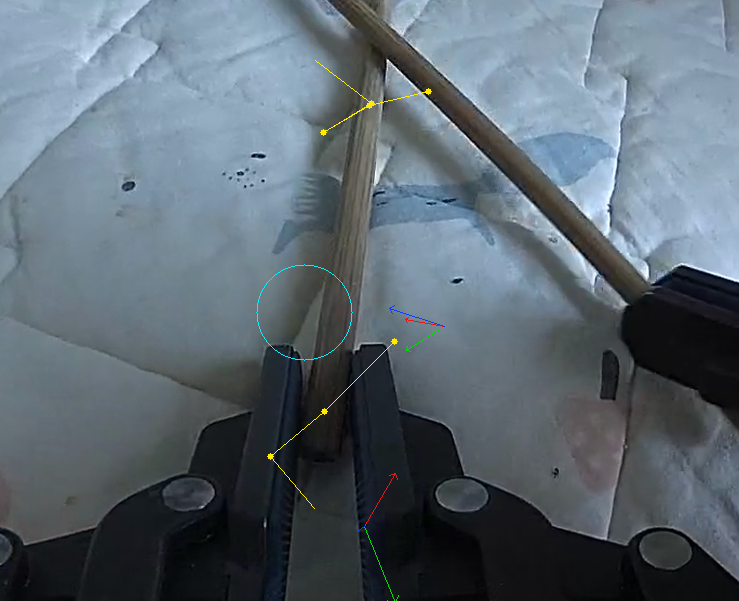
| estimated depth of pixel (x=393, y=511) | 8.4 centimeters |
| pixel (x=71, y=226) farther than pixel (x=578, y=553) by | 5.7 centimeters |
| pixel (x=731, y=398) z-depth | 11.8 centimeters |
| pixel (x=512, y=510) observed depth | 8.2 centimeters |
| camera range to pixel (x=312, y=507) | 11.8 centimeters |
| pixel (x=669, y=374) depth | 13.4 centimeters |
